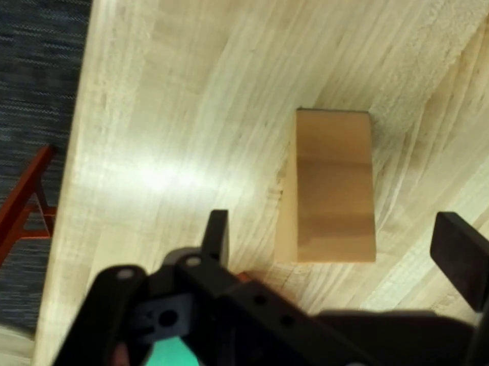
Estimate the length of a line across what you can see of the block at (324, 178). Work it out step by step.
Actual span: about 7.3 cm
Endpoints: (324, 110), (324, 262)
Span in the image = 262 - 110 = 152 px
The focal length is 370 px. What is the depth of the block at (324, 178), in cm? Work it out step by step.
Distance from the camera = focal length * actual span / span in the image = 370 * 7.3 / 152 = 17.8 cm
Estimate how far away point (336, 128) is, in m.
0.182
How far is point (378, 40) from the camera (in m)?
0.169
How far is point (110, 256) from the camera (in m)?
0.229
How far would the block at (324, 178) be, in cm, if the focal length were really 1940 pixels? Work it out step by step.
Distance from the camera = focal length * actual span / span in the image = 1940 * 7.3 / 152 = 93.2 cm
